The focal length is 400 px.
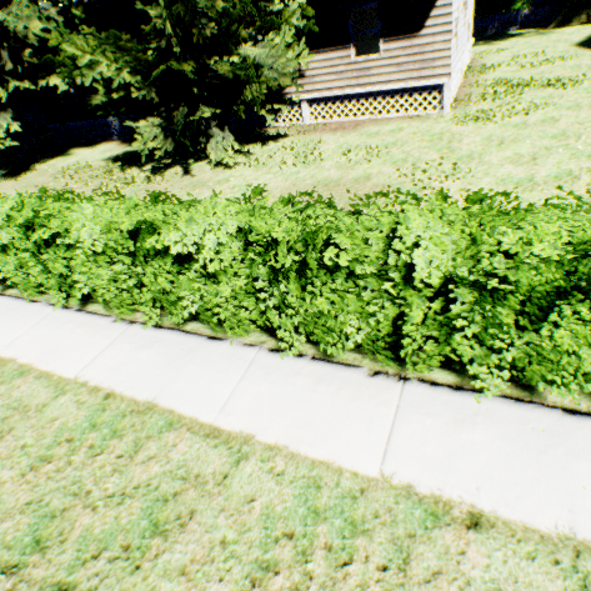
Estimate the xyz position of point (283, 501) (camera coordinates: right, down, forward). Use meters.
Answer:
(-0.12, 1.73, 3.60)

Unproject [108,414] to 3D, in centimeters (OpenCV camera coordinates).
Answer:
(-217, 134, 467)

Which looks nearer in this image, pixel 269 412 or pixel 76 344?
pixel 269 412

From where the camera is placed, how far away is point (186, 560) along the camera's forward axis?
3.35 meters

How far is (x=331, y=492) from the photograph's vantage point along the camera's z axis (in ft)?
11.8

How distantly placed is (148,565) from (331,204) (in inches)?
148

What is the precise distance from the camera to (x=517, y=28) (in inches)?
1039

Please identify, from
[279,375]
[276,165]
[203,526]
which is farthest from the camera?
[276,165]

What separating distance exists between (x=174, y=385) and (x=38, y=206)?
410cm

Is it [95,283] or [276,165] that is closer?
[95,283]

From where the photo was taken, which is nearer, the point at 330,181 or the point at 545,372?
the point at 545,372

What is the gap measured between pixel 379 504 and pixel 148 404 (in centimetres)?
272

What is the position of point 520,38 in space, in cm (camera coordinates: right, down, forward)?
(1380, -1590, 2374)

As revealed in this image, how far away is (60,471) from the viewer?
4163mm

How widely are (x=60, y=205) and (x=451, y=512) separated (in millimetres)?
6327

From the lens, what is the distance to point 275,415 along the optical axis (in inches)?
170

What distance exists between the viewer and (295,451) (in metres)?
3.95

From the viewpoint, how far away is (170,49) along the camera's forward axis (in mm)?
10500

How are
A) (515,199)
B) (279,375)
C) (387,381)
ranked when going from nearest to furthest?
(515,199) < (387,381) < (279,375)

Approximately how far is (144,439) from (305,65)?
10.1 metres

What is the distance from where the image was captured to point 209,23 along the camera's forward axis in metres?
9.43

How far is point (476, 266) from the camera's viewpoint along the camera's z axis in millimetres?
3435

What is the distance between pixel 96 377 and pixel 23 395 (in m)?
0.95
